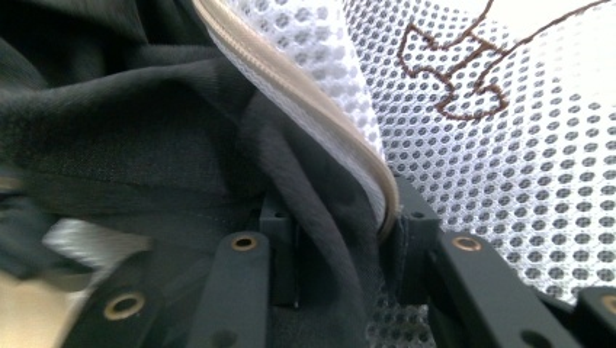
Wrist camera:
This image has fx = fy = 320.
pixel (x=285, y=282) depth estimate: 8.0 centimetres
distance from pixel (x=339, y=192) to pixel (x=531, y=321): 5.1 centimetres
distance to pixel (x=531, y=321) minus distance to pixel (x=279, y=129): -3.8 centimetres
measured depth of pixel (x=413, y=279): 7.7 centimetres
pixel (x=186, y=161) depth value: 9.2 centimetres
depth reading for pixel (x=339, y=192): 9.0 centimetres
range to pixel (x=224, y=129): 9.5 centimetres
